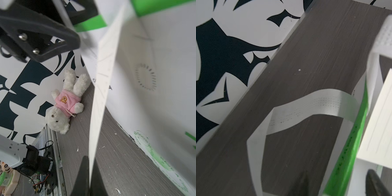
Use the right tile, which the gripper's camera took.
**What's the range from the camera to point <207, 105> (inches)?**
approximately 17.1 in

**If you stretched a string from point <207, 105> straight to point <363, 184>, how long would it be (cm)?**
approximately 40.6 cm

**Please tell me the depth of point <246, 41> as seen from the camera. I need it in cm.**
approximately 46.7 cm

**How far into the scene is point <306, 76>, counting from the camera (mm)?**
approximately 467 mm

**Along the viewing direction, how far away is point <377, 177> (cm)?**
approximately 7.5 cm

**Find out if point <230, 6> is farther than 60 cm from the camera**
no

